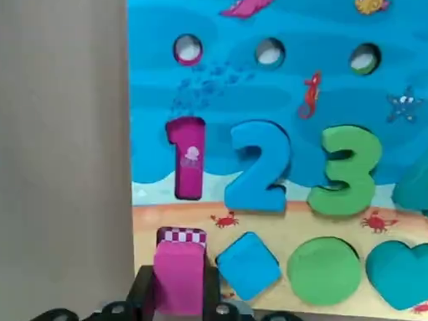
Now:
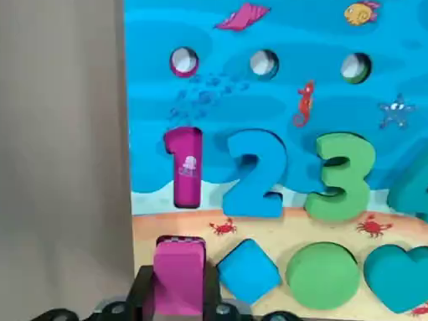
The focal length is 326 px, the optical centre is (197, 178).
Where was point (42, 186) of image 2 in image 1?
[48, 132]
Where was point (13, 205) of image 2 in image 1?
[17, 152]
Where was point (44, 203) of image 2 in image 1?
[50, 151]
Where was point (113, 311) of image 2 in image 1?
on the gripper
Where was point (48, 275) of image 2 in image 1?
[49, 229]
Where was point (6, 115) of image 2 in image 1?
[14, 52]
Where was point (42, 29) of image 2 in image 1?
out of view
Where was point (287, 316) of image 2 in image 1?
on the gripper
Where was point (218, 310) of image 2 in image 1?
on the gripper
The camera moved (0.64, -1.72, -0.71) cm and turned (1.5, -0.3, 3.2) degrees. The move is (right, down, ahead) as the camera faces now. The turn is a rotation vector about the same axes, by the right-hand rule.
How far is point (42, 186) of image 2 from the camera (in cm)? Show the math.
In image 1: (48, 132)
Lens distortion: small
Without the rotation = (48, 132) rotated by (-1.5, 0.3, -3.2) degrees = (48, 149)
Disparity in y = 149 - 186 = -37 px
Pixels from centre = 149 - 178 = -29 px
Depth = (focal length · move down - pixels from centre · move ahead) / disparity = (326 · (-1.72) - (-29) · (-0.71)) / (-37) = (-560.72 - 20.59) / (-37) = -581.31 / (-37) = 15.7 cm
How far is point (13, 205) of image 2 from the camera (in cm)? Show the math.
In image 1: (17, 152)
Lens distortion: small
Without the rotation = (17, 152) rotated by (-1.5, 0.3, -3.2) degrees = (19, 171)
Disparity in y = 171 - 205 = -34 px
Pixels from centre = 171 - 178 = -7 px
Depth = (focal length · move down - pixels from centre · move ahead) / disparity = (326 · (-1.72) - (-7) · (-0.71)) / (-34) = (-560.72 - 4.97) / (-34) = -565.69 / (-34) = 16.6 cm
